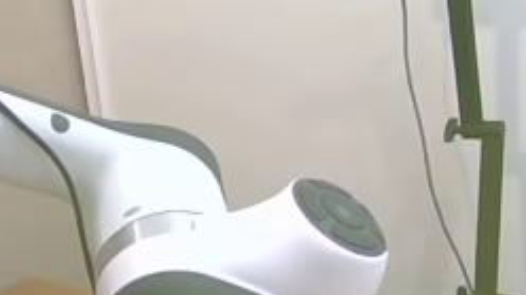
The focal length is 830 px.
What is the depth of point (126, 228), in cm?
50.8
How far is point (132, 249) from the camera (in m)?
0.493
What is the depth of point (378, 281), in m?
0.508
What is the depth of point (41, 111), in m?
0.528
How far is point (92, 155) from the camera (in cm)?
55.0
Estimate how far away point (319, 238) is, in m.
0.483
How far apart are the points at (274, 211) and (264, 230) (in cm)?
1.5
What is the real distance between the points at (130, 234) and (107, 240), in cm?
2.2
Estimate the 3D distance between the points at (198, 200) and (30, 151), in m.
0.111
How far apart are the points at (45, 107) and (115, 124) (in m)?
0.055
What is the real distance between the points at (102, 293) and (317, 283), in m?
0.127
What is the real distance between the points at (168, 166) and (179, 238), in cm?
7.1
